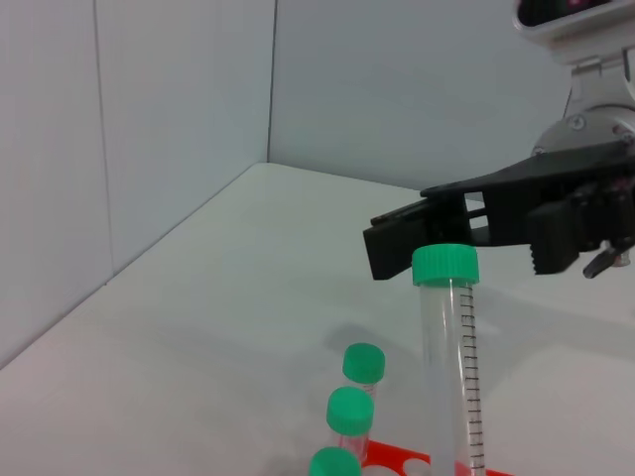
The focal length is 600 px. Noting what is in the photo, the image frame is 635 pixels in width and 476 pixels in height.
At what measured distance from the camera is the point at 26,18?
0.389 metres

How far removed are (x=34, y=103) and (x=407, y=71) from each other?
1.604 feet

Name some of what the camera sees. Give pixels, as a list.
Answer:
- tube [451,377]

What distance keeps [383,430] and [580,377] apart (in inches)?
7.29

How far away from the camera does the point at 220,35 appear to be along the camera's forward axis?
2.143 ft

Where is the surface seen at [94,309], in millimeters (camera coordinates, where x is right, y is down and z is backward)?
(-182, 58, -512)

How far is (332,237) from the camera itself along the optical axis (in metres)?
0.676

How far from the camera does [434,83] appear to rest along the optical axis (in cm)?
76.9

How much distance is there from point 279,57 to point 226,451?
56.8 cm

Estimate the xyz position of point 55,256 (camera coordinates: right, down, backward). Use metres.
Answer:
(-0.198, 0.012, -0.473)

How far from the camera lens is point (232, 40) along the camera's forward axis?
68.6 cm

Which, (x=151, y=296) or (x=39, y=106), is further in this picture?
(x=151, y=296)

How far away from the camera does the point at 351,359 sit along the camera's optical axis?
301mm

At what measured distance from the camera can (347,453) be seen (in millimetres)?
246

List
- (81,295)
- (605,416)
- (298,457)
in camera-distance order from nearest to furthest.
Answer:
1. (298,457)
2. (605,416)
3. (81,295)

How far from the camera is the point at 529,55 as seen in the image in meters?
0.724

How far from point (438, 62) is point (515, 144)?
143 mm

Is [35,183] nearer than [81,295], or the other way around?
[35,183]
